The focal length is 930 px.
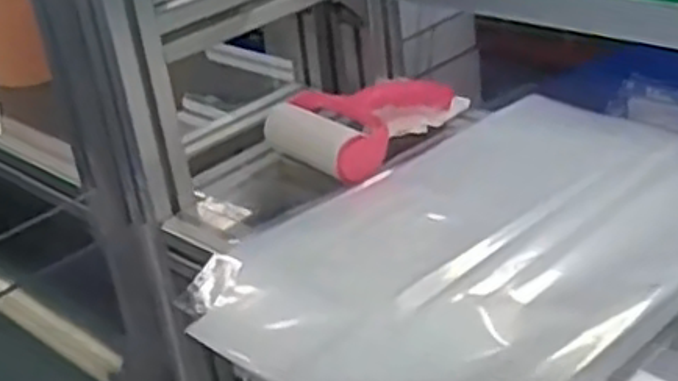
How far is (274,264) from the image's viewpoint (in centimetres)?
66.0

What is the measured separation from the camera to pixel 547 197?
67.3cm

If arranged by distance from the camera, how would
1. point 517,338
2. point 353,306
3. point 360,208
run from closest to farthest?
1. point 517,338
2. point 353,306
3. point 360,208

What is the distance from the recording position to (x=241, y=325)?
61.8 cm

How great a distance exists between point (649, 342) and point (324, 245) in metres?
0.229

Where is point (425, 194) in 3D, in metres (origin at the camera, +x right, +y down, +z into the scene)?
(0.065, 0.003, 0.697)

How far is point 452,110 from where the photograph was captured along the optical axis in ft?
2.784

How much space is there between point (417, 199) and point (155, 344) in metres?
0.299

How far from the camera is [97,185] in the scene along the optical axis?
30.55 inches

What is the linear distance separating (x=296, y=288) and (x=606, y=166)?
0.840ft

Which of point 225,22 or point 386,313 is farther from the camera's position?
point 225,22

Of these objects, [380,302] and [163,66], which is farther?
[163,66]

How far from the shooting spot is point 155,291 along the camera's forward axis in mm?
787

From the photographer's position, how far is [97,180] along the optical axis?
0.775 meters

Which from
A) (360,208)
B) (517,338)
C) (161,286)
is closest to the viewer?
(517,338)

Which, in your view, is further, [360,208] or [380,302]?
[360,208]

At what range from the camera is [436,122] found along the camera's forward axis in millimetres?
832

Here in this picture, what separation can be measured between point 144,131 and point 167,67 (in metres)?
0.052

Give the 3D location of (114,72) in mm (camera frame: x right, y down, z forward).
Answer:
(-162, -85, 675)

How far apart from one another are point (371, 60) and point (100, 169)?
275 millimetres

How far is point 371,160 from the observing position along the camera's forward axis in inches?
29.25

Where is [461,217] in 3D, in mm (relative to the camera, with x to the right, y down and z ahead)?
(87, 20, 664)

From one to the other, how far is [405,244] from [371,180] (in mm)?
101
